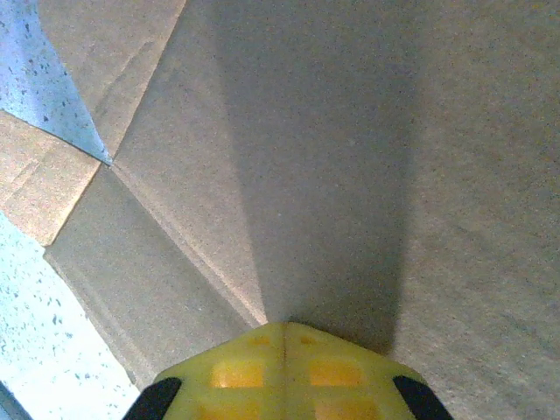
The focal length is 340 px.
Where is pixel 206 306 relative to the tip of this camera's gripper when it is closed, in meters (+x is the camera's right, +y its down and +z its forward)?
(-0.025, -0.005, 0.016)

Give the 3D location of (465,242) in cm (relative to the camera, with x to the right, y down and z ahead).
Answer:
(3.9, 0.6, 7.2)

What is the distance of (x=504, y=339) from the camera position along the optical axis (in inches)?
2.78

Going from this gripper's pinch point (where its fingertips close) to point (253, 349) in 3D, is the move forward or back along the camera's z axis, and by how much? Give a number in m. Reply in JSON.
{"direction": "back", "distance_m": 0.019}

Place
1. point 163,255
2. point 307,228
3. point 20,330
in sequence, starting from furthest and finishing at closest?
point 20,330
point 163,255
point 307,228

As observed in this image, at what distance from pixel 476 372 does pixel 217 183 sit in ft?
0.261

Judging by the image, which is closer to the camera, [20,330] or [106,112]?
[106,112]

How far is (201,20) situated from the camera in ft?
0.312

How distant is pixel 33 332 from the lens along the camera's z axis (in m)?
0.164

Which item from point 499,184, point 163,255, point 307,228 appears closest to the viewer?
point 499,184

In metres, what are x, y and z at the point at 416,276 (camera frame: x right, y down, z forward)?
(0.031, 0.014, 0.077)

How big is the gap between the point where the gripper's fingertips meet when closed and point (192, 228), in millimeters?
44

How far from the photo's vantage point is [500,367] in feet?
0.235

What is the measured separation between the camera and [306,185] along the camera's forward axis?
87mm

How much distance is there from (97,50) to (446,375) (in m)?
0.143

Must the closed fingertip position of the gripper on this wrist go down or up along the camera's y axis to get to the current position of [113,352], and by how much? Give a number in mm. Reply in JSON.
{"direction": "down", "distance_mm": 21}

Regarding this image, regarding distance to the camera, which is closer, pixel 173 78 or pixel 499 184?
pixel 499 184

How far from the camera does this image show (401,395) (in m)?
0.057

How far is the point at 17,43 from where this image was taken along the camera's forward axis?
138 millimetres

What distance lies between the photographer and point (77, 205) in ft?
0.440

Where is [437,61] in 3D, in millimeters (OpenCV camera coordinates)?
(32, -31, 70)

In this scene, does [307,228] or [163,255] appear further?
[163,255]

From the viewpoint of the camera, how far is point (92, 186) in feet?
0.420

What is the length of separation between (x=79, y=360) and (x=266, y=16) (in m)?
0.156

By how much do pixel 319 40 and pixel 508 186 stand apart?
5.2 centimetres

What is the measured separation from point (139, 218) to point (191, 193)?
0.026m

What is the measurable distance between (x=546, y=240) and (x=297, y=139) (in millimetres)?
57
